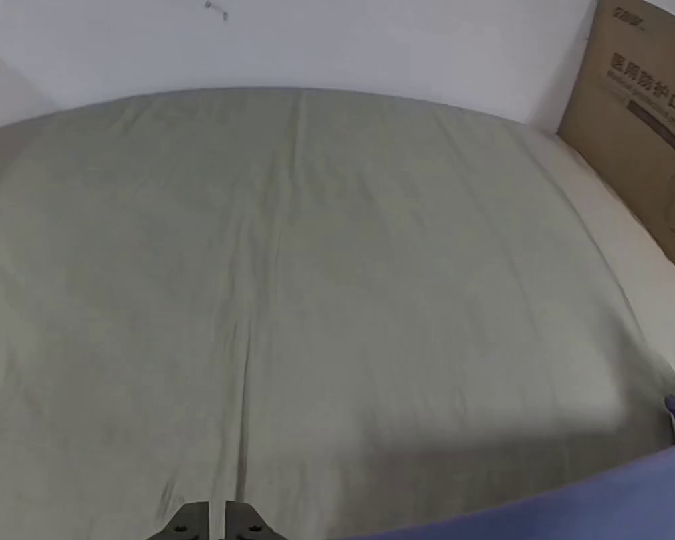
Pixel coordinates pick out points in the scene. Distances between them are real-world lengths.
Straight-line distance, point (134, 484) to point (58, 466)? Around 5.9 centimeters.
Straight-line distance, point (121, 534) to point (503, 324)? Around 36.9 centimeters.
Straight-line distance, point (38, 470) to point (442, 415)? Around 30.0 centimeters.
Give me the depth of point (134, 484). Around 18.8 centimeters.
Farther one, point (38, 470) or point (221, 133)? Point (221, 133).
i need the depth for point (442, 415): Around 27.7 centimeters.
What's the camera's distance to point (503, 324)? Around 36.2 centimeters.
